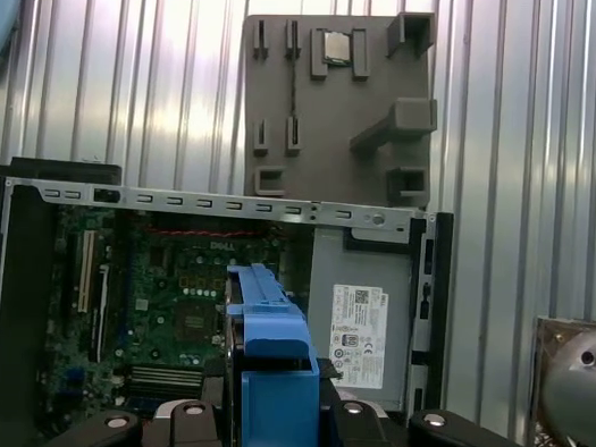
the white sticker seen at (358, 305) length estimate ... 77mm.
